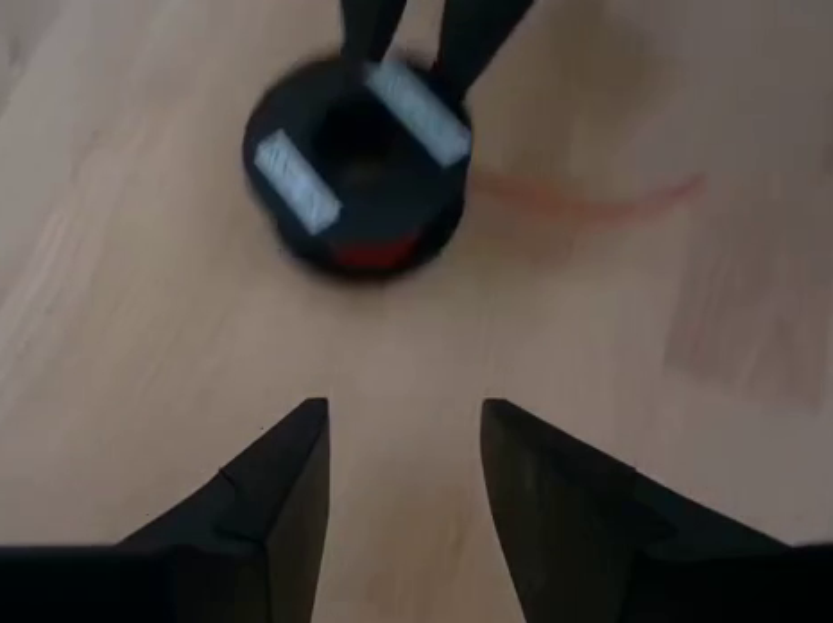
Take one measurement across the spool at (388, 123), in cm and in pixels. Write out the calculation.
Actual size ≈ 6.4 cm
Opposite edges: (273, 85), (472, 151)
Size in pixels = √((472 - 273)² + (151 - 85)²) = 210 px
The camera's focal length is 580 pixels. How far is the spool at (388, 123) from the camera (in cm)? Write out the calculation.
Depth = focal length × actual size / size in pixels = 580 × 6.4 / 210 = 17.7 cm
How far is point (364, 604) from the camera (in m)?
0.163
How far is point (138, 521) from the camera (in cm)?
17.7
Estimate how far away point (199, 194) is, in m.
0.209
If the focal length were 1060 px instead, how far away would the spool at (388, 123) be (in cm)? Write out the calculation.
Depth = focal length × actual size / size in pixels = 1060 × 6.4 / 210 = 32.3 cm
